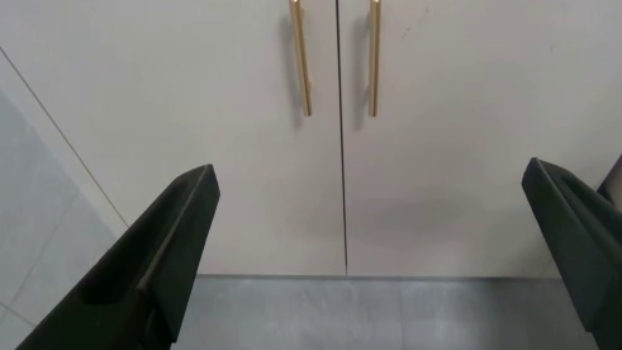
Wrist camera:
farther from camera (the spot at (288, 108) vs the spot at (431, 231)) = spot at (431, 231)
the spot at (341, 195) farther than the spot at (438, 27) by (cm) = 21.9
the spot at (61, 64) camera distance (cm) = 51.5
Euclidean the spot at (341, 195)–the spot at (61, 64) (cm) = 40.9
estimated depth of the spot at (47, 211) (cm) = 63.1
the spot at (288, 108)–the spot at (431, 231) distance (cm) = 35.5
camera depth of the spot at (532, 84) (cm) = 48.6
